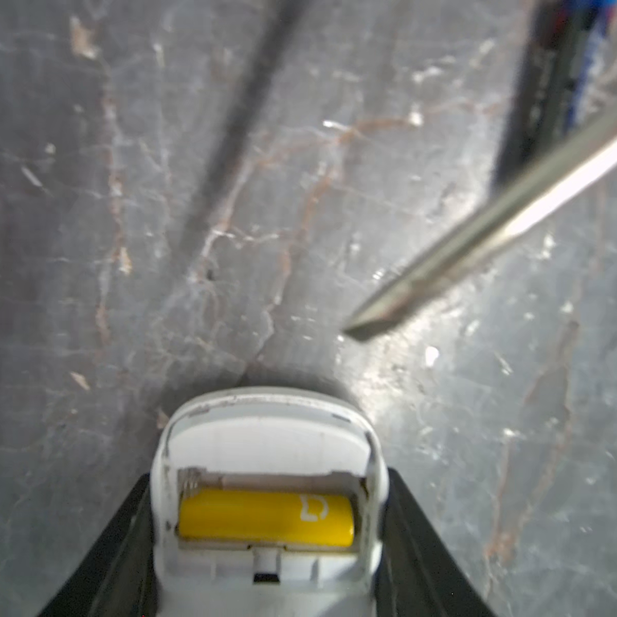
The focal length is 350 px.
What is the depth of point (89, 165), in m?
0.082
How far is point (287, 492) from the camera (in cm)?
8.6
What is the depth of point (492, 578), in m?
0.112
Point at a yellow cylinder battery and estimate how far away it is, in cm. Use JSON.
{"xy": [306, 519], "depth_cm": 8.4}
